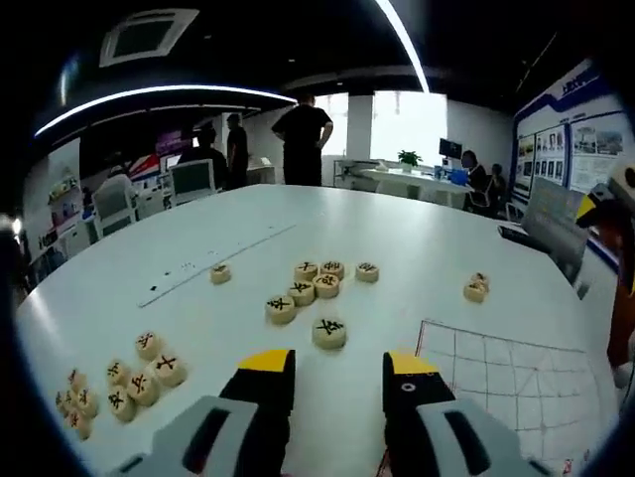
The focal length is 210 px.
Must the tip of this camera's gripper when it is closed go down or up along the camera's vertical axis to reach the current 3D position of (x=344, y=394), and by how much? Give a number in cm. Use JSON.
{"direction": "down", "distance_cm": 3.7}

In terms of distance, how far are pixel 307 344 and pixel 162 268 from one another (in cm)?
25.7

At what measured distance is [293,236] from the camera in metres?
0.347

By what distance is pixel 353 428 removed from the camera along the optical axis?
9.1 centimetres

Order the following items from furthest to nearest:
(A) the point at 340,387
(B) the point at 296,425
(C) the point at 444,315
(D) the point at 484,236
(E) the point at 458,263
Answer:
(D) the point at 484,236
(E) the point at 458,263
(C) the point at 444,315
(A) the point at 340,387
(B) the point at 296,425

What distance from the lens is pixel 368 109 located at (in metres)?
3.887

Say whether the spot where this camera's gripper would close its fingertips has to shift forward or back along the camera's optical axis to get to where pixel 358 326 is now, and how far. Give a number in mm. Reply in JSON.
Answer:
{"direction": "forward", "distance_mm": 45}

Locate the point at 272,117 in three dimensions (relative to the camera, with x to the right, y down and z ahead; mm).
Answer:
(-1703, -3967, 4849)

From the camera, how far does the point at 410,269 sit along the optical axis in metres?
0.253

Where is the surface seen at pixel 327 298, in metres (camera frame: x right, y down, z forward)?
(-0.004, 0.041, 0.203)

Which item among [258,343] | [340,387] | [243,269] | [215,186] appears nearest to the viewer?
[340,387]

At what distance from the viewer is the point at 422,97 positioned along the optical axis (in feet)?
10.630

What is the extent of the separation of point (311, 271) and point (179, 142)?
301.2 centimetres

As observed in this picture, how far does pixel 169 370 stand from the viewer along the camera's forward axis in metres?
0.099

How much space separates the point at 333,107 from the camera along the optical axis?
13.715 ft

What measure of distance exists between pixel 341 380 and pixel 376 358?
0.104 feet

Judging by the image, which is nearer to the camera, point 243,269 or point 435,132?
point 243,269

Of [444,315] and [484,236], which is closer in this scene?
[444,315]

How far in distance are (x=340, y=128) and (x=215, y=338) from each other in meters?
5.220

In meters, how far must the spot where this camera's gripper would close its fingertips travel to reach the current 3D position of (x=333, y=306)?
0.069

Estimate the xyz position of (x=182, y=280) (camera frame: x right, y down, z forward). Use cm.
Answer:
(-19.2, 3.0, 21.8)

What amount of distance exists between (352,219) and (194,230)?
1.136 feet

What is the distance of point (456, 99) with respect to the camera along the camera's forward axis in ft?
9.400

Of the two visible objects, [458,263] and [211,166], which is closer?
[458,263]

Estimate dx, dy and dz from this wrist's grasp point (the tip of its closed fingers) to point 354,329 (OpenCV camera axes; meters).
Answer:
(0.021, 0.010, 0.043)

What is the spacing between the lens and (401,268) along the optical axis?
0.842 ft

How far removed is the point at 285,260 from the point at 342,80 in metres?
4.967
